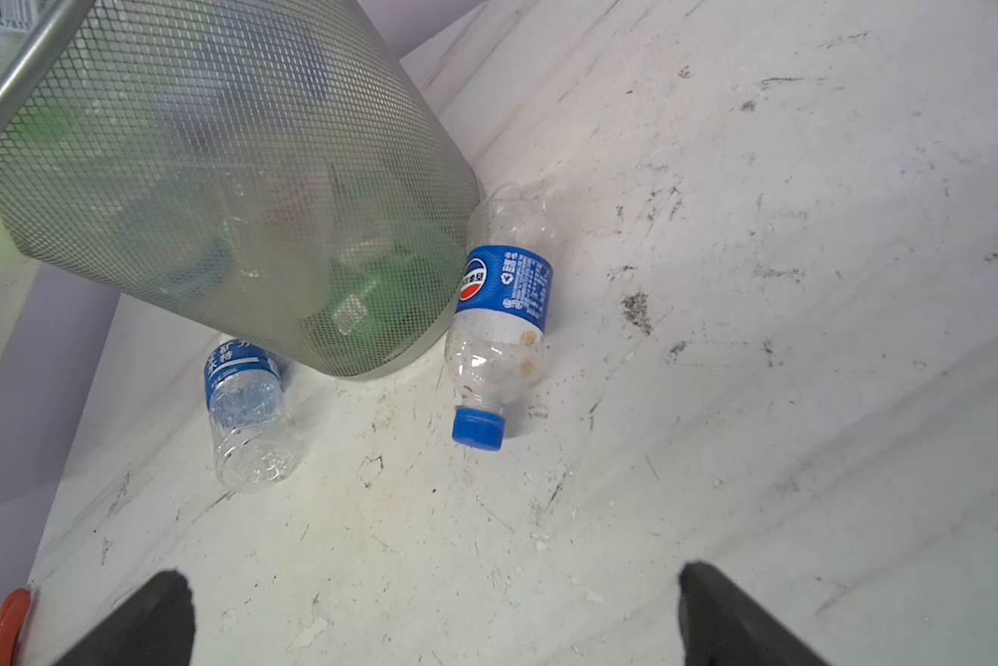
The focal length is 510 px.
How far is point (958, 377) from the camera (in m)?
0.22
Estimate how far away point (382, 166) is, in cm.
30.4
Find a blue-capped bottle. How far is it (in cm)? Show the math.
Pixel: (494, 338)
Endpoints: (456, 312), (546, 322)
Size in pixels = sqrt((546 - 456)^2 + (322 - 312)^2) = 91 px
Real size: about 5.4 cm
Depth = focal length * real size / size in pixels = 510 * 5.4 / 91 = 30.3 cm
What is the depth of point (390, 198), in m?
0.32
